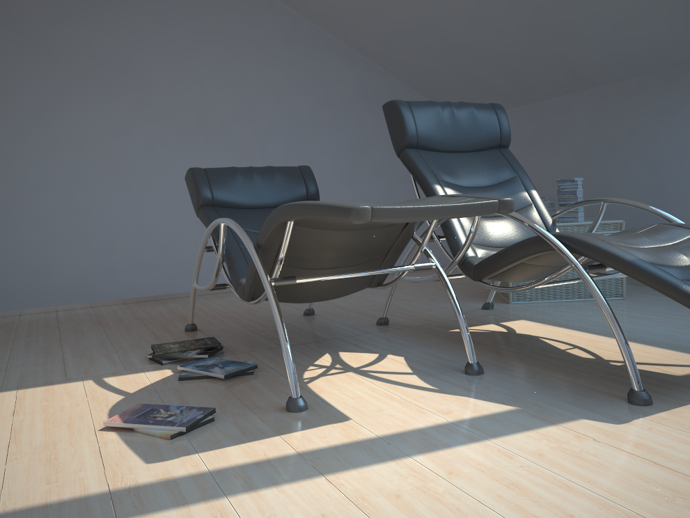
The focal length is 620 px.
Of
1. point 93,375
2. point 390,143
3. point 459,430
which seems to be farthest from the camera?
point 390,143

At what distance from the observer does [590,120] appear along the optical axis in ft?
15.9

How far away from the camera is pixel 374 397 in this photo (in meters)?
2.23

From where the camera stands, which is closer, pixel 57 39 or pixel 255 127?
pixel 57 39

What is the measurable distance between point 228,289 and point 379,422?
357 cm

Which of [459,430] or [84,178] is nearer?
[459,430]

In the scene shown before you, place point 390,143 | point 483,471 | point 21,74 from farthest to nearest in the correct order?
point 390,143 → point 21,74 → point 483,471

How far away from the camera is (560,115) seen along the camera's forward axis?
5.12m

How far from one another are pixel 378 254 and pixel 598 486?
58.3 inches

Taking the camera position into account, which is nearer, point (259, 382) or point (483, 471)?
point (483, 471)

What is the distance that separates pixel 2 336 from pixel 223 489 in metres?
2.89

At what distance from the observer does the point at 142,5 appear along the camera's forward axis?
194 inches

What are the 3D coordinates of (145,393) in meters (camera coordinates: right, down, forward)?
(-0.78, 0.53, 2.43)

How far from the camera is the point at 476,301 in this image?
13.7 ft

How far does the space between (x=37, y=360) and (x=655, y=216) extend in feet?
13.3

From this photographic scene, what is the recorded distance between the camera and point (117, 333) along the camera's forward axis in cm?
373

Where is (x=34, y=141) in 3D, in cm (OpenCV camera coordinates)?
(-233, -88, 464)

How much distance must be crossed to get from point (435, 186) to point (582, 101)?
96.8 inches

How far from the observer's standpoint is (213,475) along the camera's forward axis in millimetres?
1637

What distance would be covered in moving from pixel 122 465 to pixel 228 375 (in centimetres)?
83

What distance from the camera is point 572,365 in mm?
2510

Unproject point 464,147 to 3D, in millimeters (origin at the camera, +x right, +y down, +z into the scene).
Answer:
(662, -621, 3429)

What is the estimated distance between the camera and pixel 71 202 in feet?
15.6
